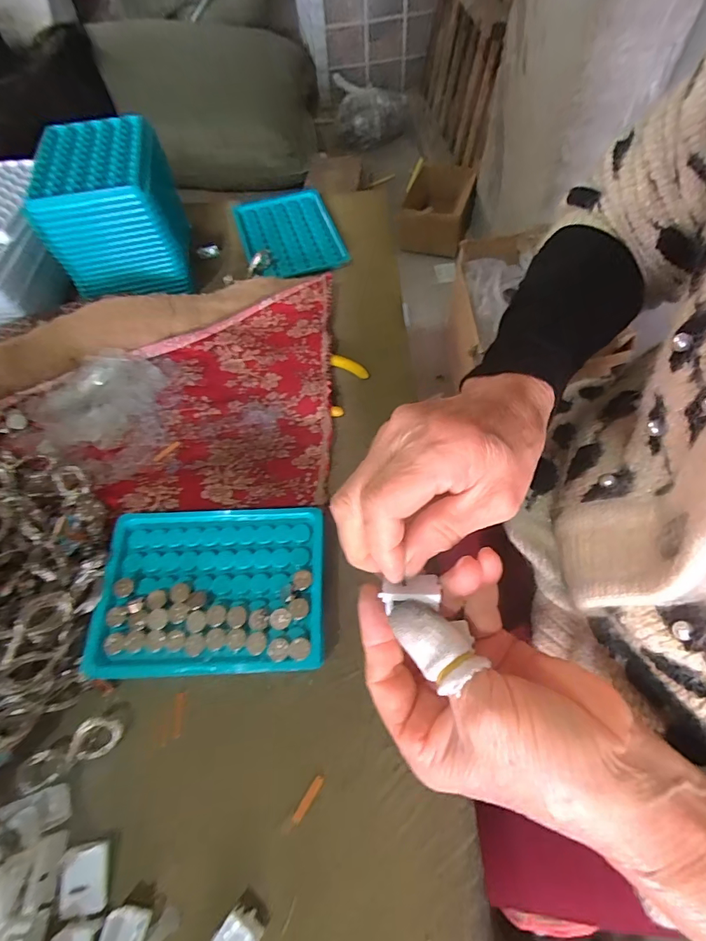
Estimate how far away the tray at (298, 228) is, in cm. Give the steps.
Endpoints: (242, 246), (336, 226)
Real size ≈ 10.0 cm
Size in pixels = sqrt((336 - 242)^2 + (246 - 226)^2) = 96 px
Focal length ≈ 440 px
Depth = focal length * real size / size in pixels = 440 * 10.0 / 96 = 45.8 cm
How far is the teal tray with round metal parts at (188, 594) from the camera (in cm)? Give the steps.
Endpoints: (93, 611), (323, 611)
Real size ≈ 14.0 cm
Size in pixels = 323 - 93 = 230 px
Depth = focal length * real size / size in pixels = 440 * 14.0 / 230 = 26.8 cm
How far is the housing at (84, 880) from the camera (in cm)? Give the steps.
Endpoints: (85, 843), (82, 918)
Real size ≈ 3.6 cm
Size in pixels = sqrt((85 - 82)^2 + (918 - 843)^2) = 75 px
Depth = focal length * real size / size in pixels = 440 * 3.6 / 75 = 21.1 cm
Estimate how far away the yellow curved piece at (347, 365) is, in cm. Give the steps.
Endpoints: (330, 357), (369, 376)
Real size ≈ 3.6 cm
Size in pixels = sqrt((369 - 330)^2 + (376 - 357)^2) = 43 px
Depth = focal length * real size / size in pixels = 440 * 3.6 / 43 = 36.8 cm
